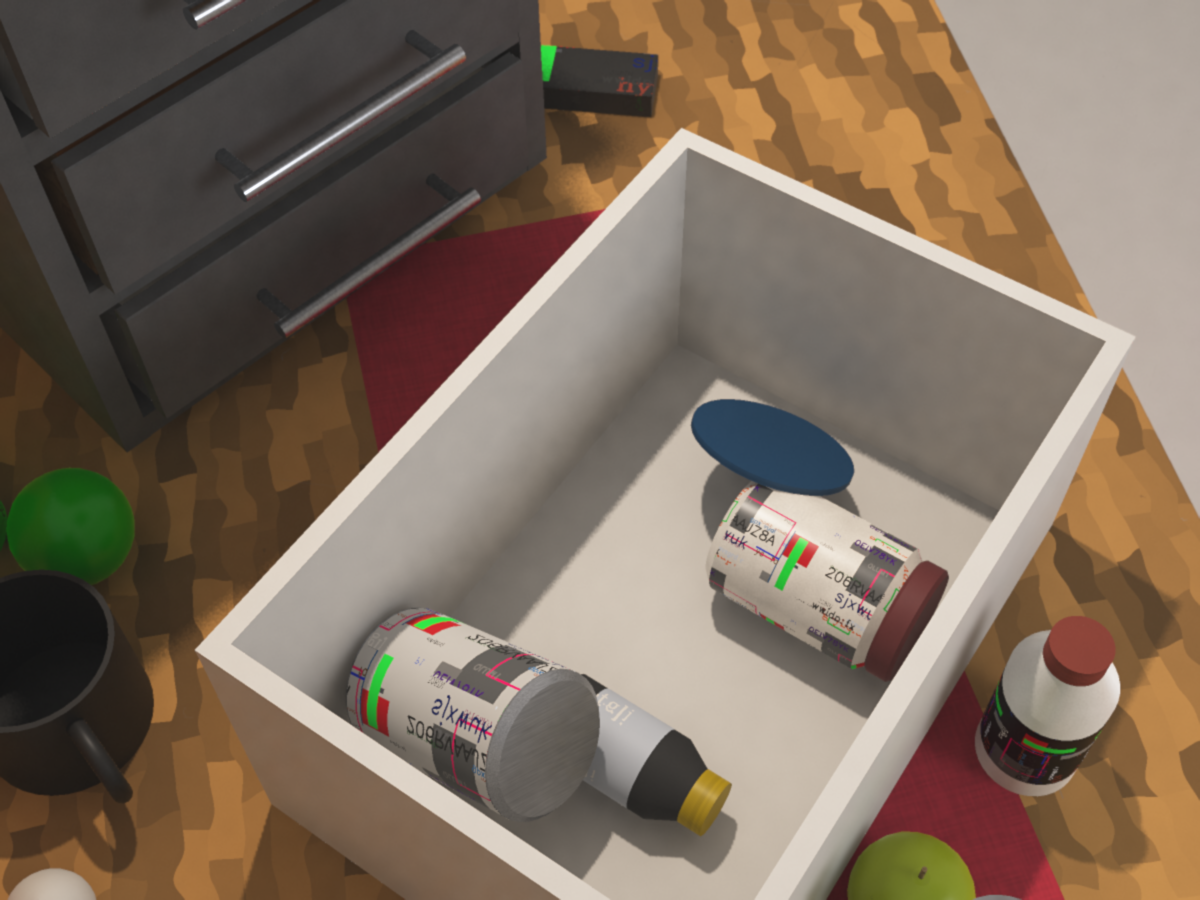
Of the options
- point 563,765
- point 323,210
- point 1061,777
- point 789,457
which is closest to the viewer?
point 563,765

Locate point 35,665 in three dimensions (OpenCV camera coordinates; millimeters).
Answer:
(-306, 117, 814)

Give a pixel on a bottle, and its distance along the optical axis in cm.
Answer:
(652,766), 73.1 cm

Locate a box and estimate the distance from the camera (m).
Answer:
(599,80), 1.054 m

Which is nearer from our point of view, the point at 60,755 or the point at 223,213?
the point at 60,755

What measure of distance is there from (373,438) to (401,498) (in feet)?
0.666

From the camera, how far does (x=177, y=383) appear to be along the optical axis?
2.880 ft

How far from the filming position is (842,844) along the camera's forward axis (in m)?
0.666

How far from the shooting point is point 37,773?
0.752 meters

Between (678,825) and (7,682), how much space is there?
1.206ft

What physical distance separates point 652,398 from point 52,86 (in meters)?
0.387

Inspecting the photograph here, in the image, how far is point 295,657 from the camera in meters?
0.692

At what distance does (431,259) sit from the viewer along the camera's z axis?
0.986 metres

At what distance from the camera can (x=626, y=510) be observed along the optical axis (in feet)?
2.851

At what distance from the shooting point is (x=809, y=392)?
2.931 feet

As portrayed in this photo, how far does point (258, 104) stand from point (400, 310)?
0.656ft

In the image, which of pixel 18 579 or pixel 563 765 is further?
pixel 18 579

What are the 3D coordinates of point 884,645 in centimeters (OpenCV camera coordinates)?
(14.4, 9.9, 75.8)

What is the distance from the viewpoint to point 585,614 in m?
0.830
